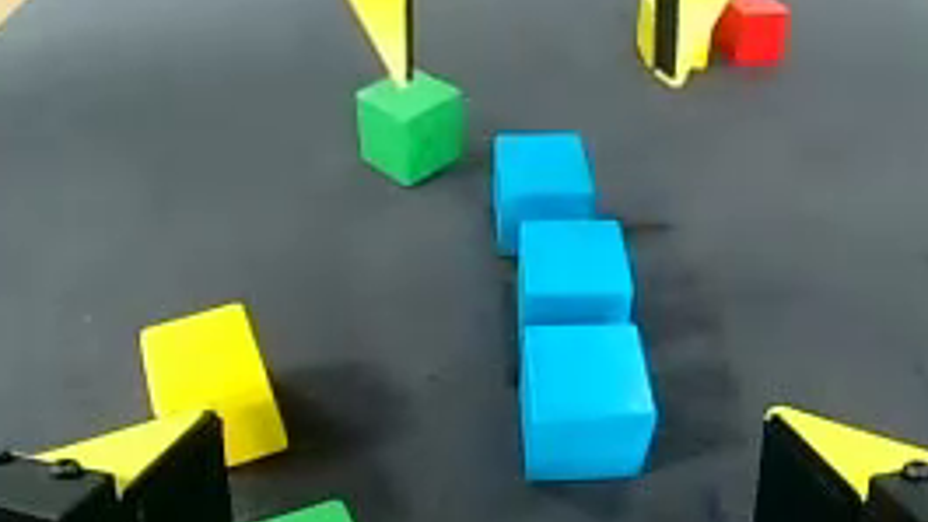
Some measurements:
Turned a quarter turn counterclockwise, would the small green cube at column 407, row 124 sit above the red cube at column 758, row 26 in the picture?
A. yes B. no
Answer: B
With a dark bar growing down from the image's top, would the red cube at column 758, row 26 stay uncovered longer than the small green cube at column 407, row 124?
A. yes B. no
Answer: B
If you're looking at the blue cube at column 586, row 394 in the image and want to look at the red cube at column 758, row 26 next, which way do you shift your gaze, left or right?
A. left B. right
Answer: B
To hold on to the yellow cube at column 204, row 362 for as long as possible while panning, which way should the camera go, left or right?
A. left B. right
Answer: A
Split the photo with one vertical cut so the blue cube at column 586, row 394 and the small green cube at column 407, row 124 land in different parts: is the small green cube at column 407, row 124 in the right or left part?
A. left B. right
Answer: A
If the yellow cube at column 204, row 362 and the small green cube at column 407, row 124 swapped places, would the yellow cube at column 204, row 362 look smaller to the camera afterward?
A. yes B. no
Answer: A
